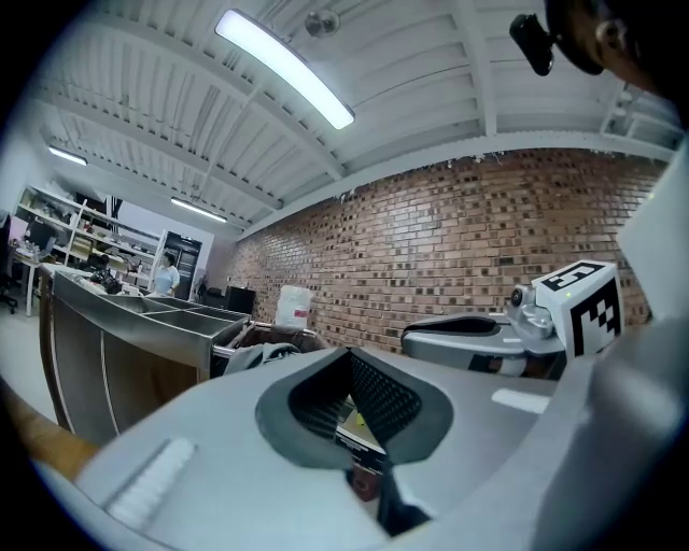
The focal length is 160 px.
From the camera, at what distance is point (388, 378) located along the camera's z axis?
0.220ft

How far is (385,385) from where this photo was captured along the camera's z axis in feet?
0.222

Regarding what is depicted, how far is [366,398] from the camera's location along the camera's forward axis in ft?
0.262

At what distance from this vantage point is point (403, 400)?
0.057 m

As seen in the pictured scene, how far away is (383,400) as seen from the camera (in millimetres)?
68
